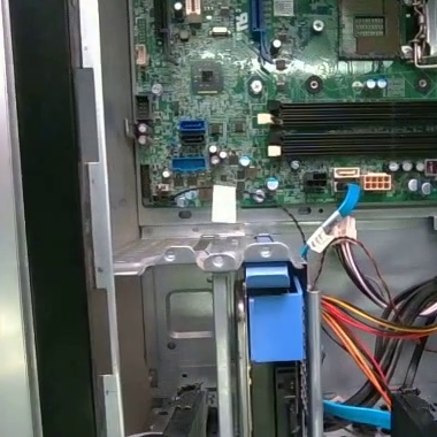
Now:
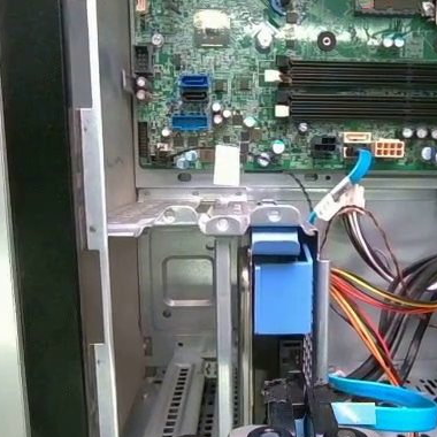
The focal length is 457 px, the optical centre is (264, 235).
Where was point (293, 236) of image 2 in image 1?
[284, 270]
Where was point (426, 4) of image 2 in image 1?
[404, 47]
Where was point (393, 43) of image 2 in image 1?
[376, 84]
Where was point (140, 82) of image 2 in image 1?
[142, 128]
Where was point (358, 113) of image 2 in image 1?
[346, 149]
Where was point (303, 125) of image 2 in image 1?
[295, 163]
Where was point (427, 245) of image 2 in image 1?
[418, 272]
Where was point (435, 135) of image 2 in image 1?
[419, 167]
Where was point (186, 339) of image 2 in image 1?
[190, 370]
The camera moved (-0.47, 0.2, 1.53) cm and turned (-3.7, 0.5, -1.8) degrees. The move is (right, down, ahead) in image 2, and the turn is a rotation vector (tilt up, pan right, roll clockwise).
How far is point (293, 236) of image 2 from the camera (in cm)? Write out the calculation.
Match in image 1: (284, 270)
Lens distortion: small
With the camera's turn undone = (284, 270) rotated by (3.7, -0.5, 1.8) degrees = (279, 241)
Shift in x = 279 − 293 = -14 px
Pixels from centre = 279 − 264 = 15 px
Depth = (focal length × move right − pixels from centre × move ahead) / shift = (457 × (-0.47) − 15 × 1.53) / (-14) = (-214.79 − 22.95) / (-14) = -237.74 / (-14) = 17.0 cm
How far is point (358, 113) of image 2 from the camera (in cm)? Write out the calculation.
Match in image 1: (346, 149)
Lens distortion: small
With the camera's turn undone = (346, 149) rotated by (3.7, -0.5, 1.8) degrees = (346, 121)
Shift in x = 346 − 358 = -12 px
Pixels from centre = 346 − 264 = 82 px
Depth = (focal length × move right − pixels from centre × move ahead) / shift = (457 × (-0.47) − 82 × 1.53) / (-12) = (-214.79 − 125.46) / (-12) = -340.25 / (-12) = 28.4 cm
